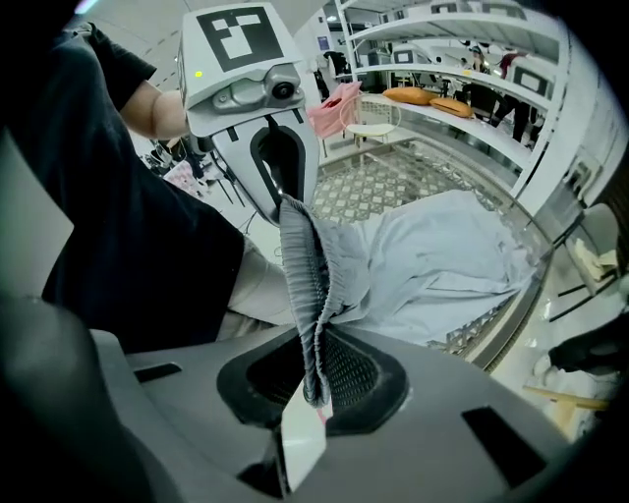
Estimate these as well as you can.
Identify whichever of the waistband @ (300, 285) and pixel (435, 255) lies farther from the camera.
pixel (435, 255)

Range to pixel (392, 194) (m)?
0.330

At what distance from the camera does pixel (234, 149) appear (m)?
0.098

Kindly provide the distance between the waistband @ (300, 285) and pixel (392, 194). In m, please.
0.345

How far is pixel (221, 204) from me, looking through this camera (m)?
1.811

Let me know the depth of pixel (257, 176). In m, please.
0.114

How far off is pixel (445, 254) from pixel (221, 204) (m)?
2.292

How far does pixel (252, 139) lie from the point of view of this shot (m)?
0.102

